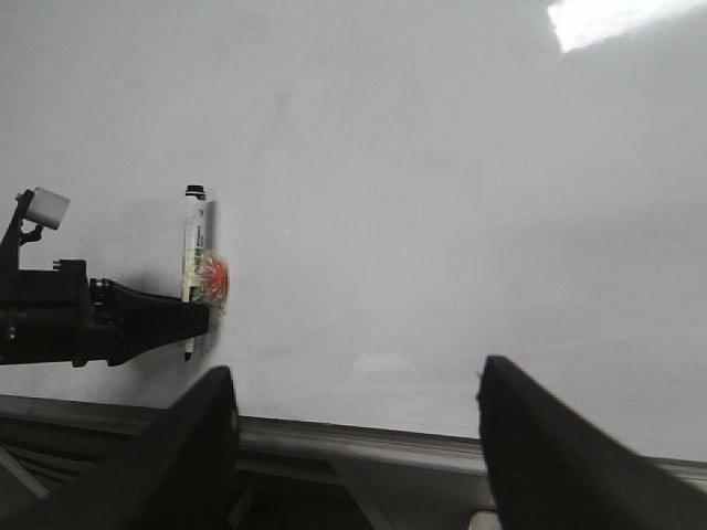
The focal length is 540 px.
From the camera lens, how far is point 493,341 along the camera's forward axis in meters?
0.319

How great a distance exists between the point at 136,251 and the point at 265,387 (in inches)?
7.77

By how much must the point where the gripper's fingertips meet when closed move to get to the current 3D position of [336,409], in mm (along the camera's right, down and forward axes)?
(-16, 76, 257)

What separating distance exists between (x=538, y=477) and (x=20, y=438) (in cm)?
93.7

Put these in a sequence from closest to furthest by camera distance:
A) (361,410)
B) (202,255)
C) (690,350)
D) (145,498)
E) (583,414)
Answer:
1. (145,498)
2. (690,350)
3. (583,414)
4. (361,410)
5. (202,255)

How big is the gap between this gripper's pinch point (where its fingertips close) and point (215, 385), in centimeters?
3.3

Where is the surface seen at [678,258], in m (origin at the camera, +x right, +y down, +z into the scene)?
(0.160, 0.003, 0.272)

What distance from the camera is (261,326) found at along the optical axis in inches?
16.40

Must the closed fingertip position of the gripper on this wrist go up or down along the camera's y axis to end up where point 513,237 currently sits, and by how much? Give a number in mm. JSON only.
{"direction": "up", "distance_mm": 41}

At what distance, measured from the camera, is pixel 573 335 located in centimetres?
29.6

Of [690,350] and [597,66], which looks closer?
[690,350]

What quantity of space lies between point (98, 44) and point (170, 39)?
0.115 m

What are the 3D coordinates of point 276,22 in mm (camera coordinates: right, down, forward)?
(-64, -183, 431)

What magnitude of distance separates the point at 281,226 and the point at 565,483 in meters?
0.353

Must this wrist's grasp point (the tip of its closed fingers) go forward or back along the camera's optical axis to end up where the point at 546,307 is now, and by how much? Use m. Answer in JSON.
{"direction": "forward", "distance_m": 0.187}

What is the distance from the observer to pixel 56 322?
328mm

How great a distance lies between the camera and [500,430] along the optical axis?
0.330 feet

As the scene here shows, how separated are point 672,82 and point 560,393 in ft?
0.568

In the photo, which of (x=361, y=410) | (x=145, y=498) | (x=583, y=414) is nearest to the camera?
(x=145, y=498)

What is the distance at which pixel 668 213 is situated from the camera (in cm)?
27.6

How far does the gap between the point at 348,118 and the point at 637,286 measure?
0.710 ft

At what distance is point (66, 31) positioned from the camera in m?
0.598

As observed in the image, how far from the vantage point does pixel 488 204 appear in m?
0.326

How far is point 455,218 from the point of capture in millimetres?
336

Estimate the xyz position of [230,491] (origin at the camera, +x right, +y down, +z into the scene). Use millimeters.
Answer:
(-25, 48, 109)

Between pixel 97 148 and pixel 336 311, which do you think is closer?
pixel 336 311
